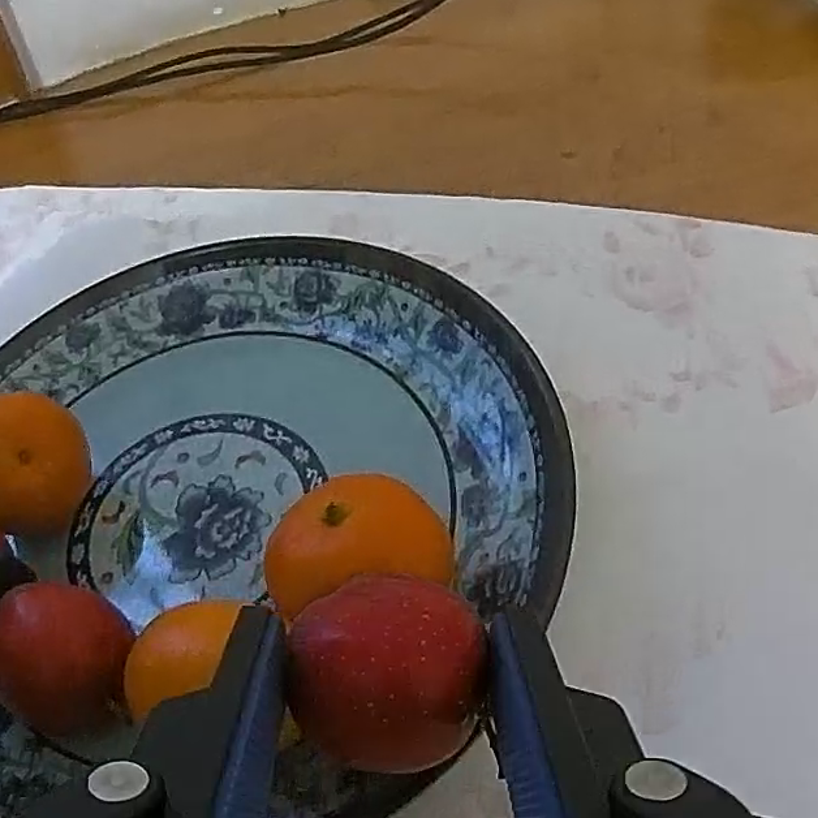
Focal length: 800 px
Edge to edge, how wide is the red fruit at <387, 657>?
about 1.1 inches
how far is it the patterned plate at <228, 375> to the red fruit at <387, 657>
about 5.0 inches
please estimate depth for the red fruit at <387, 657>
about 4.2 inches
